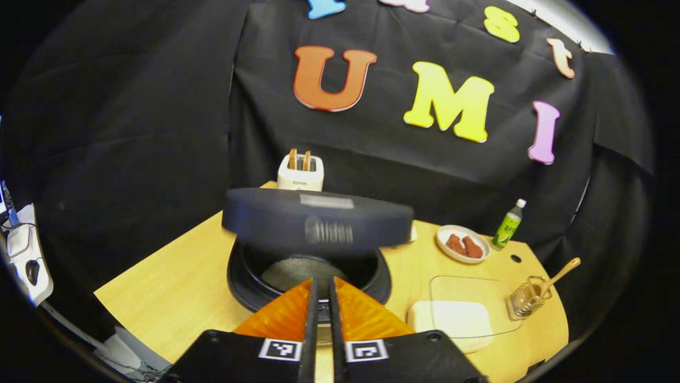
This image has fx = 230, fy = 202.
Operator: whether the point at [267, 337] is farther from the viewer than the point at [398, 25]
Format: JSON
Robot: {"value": false}
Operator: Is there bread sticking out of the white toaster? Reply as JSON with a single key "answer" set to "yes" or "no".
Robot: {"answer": "yes"}
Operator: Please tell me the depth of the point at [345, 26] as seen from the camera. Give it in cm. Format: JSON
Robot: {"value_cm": 63.7}
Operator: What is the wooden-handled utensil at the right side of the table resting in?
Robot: A clear glass jar
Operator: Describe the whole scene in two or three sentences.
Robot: A gripper with orange fingers reaches toward a light wooden table holding a dark appliance or pot, a white toaster with bread in it, a plate of brown food, a bottle and a glass jar. Behind the table hangs a black curtain decorated with large colourful letters. A white power strip with cables is visible at the left edge.
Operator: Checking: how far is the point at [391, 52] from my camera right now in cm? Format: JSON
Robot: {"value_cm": 65.3}
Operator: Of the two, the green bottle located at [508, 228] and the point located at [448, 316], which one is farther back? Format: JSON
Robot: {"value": "green bottle"}
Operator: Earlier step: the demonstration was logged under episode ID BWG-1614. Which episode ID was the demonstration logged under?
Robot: BWG-1614
